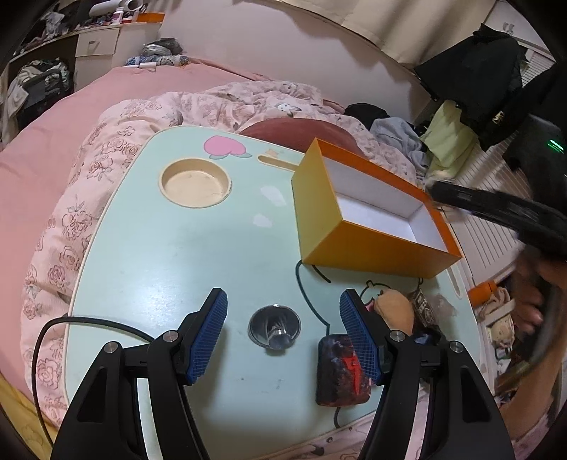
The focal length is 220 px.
Which has the larger distance to the camera, the brown packet near (x=422, y=306) or the tan plush near (x=394, y=311)?
Answer:
brown packet
Which has the larger distance to the camera, the mint lap table near (x=177, y=247) or the dark red-patterned pouch near (x=339, y=374)?
Answer:
mint lap table
Which has the larger distance to the camera, the point at (x=176, y=356) or the point at (x=456, y=325)?
Answer:
point at (x=456, y=325)
Which has the larger distance to the camera, the point at (x=261, y=105) or the point at (x=102, y=172)?
Answer:
point at (x=261, y=105)
